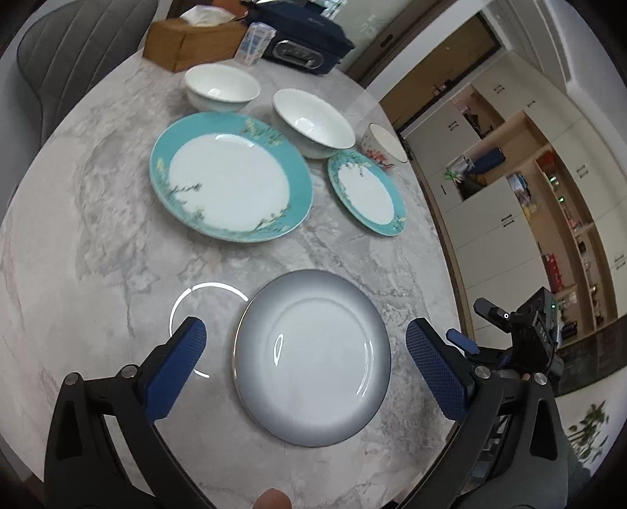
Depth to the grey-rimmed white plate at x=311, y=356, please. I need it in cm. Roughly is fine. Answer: 27 cm
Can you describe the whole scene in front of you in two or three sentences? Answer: A marble-patterned table holds several plates and bowls, with a wooden tissue box and a dark blue case near its far edge. My two gripper fingers, with blue pads, are on either side of a plate with a grey rim. A grey chair is at the left, and tall cabinets with open shelves stand in the background on the right.
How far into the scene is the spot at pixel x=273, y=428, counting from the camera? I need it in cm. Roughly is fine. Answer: 21 cm
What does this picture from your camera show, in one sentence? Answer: It shows my open gripper over a marble-patterned table set with plates and bowls, with a chair and cabinets in the room beyond.
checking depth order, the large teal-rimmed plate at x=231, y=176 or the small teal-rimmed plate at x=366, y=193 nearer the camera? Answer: the large teal-rimmed plate
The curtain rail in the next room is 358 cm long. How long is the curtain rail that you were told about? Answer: The curtain rail is 358 cm long.
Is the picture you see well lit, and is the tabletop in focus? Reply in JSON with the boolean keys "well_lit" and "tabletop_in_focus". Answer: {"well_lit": true, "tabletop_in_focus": true}
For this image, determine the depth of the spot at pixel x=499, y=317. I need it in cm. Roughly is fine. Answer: 19 cm
